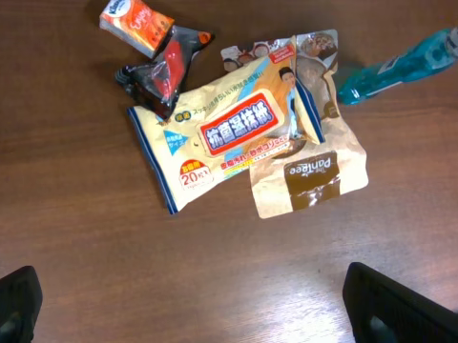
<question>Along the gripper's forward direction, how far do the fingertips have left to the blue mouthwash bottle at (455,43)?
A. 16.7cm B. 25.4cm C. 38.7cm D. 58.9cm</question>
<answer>B. 25.4cm</answer>
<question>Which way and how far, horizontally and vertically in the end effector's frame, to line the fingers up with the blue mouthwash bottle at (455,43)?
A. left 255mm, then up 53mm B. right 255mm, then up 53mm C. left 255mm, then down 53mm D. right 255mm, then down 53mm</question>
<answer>B. right 255mm, then up 53mm</answer>
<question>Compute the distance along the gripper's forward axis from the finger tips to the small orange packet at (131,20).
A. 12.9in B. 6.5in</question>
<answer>A. 12.9in</answer>
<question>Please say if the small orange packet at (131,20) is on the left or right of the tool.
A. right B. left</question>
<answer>B. left</answer>
